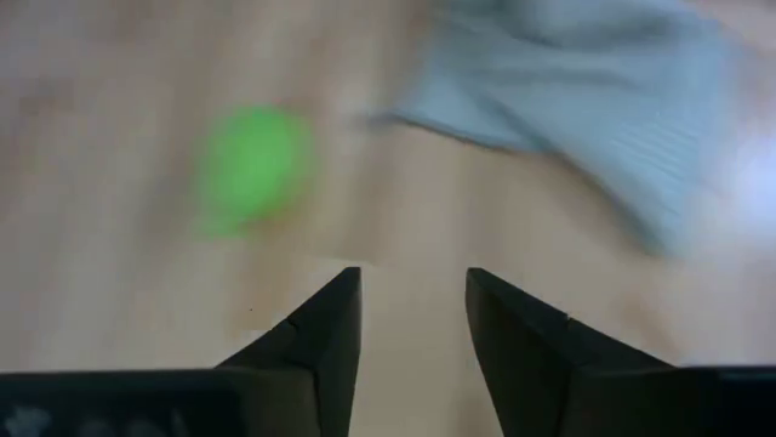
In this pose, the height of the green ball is 3.9 cm.
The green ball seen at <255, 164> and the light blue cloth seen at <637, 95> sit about 23.9 cm from each other.
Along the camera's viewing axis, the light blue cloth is 25.1 cm out.
